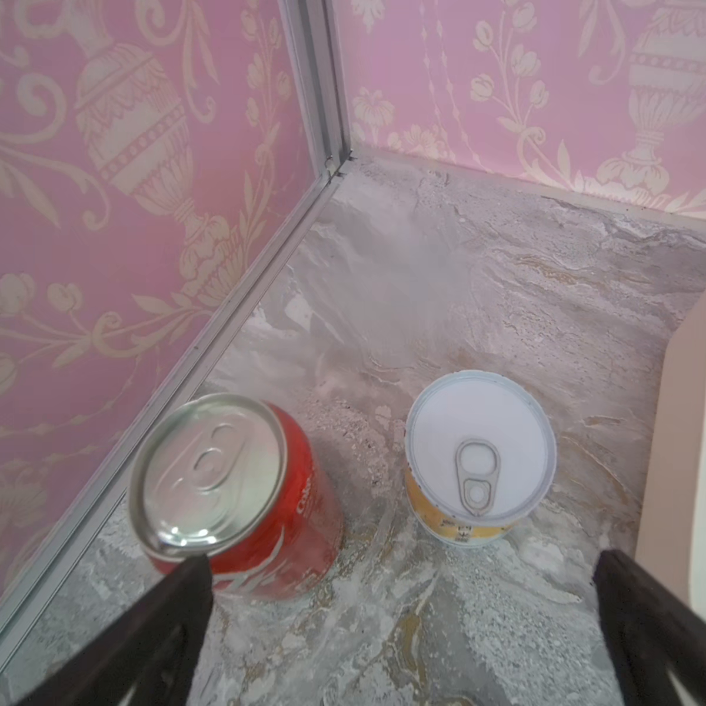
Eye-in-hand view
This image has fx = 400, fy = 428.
What about the red can, within 13 cm of the jaw tips?
Answer:
yes
